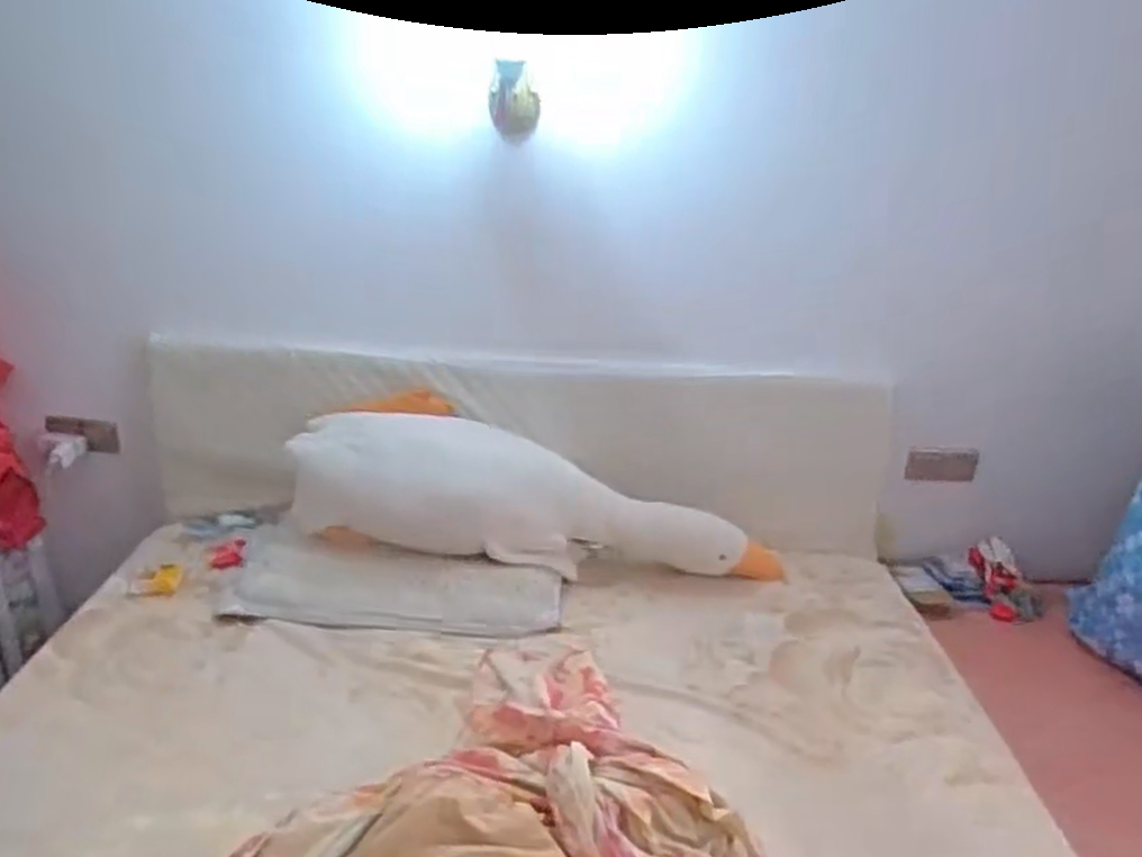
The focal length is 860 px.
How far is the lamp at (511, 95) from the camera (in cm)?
177.8
